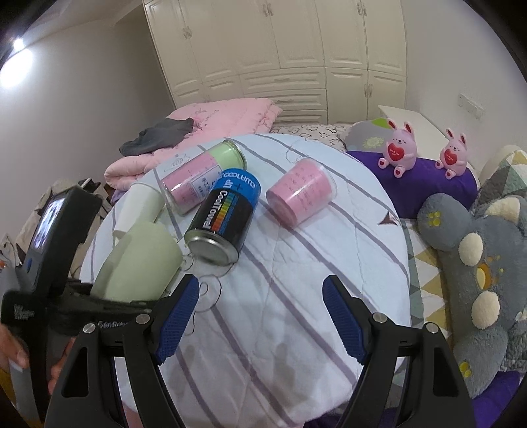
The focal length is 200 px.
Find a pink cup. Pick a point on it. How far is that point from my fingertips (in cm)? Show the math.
Where the fingertips would meet: pixel (262, 281), depth ≈ 12.9 cm
Pink cup: pixel (308, 188), depth ≈ 22.3 cm
Ahead = object depth − fingertip depth = 22.3 − 12.9 = 9.4 cm
Right of the fingertips ≈ 5.3 cm
Down from the fingertips ≈ -7.9 cm
Total distance = √(ahead² + right² + down²) = √(9.4² + 5.3² + (-7.9)²) = 13.4 cm
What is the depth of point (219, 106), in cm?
126.2
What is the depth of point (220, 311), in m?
0.195
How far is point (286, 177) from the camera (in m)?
0.237
